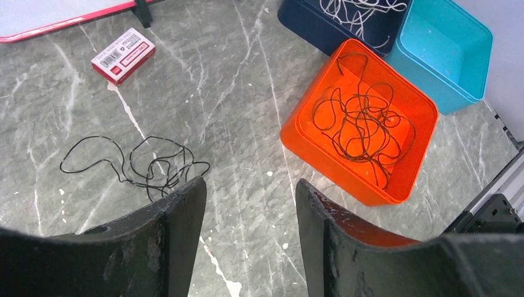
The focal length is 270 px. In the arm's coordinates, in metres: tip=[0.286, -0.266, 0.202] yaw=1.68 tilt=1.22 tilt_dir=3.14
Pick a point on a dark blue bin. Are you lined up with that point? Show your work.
Dark blue bin: at (303, 17)
Going straight down, the gripper lands at: (209, 210)
Gap right in the image ≈ 0.114 m
Gap up in the image ≈ 0.285 m
Image right, in the arm's axes = (cos(yaw), sin(yaw)) = (cos(1.68), sin(1.68)) = (-0.109, 0.994)
Image up, in the arm's axes = (-sin(yaw), cos(yaw)) = (-0.994, -0.109)
Move = gap right × image right + gap up × image up = 0.114 × (-0.109, 0.994) + 0.285 × (-0.994, -0.109) = (-0.296, 0.082) m
Target = tip + move = (0.286, -0.266) + (-0.296, 0.082) = (-0.010, -0.184) m
Distance to move = √((-0.296)² + 0.082²) = 0.307 m
Lined up (within 0.02 m)? 0.307 ≥ 0.02, so no
